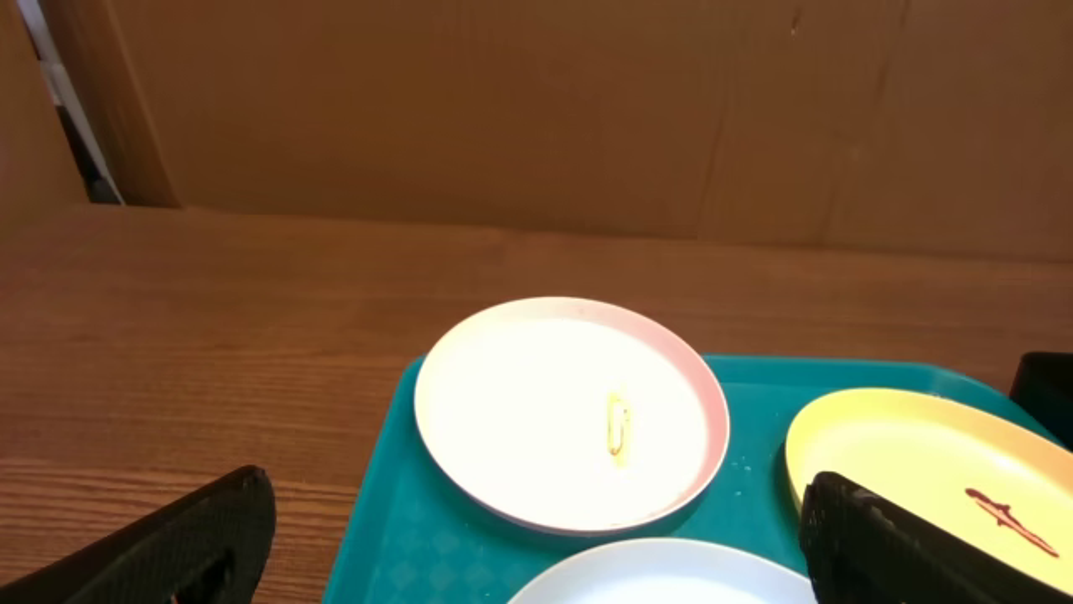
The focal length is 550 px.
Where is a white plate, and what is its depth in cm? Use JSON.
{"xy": [570, 411], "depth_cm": 34.4}
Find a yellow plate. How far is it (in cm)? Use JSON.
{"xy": [939, 462], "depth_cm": 32.5}
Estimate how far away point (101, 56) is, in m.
0.576
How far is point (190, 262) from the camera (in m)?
0.508
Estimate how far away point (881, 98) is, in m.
0.525
